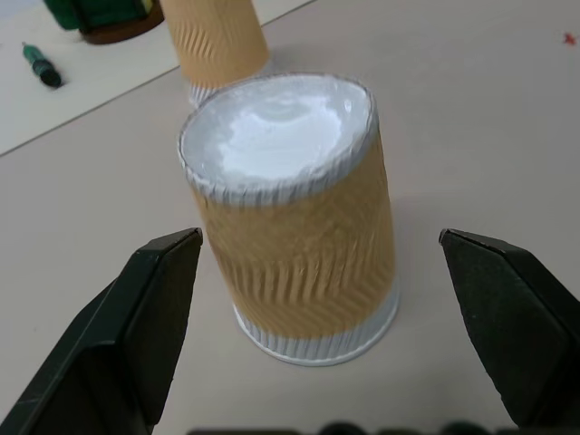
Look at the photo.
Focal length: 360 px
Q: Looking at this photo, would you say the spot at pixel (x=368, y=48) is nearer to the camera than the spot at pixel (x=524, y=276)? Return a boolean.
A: False
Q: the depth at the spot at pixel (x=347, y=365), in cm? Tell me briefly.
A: Its depth is about 13.3 cm.
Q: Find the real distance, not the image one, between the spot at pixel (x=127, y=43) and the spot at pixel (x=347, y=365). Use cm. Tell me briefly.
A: Around 39.4 cm, point to point.
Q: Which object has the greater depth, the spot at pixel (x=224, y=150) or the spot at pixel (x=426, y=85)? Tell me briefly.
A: The spot at pixel (x=426, y=85), by depth.
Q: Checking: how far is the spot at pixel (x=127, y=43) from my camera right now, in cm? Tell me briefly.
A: Roughly 37.7 cm from the viewpoint.
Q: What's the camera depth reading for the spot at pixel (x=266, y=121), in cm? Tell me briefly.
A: About 10.9 cm.
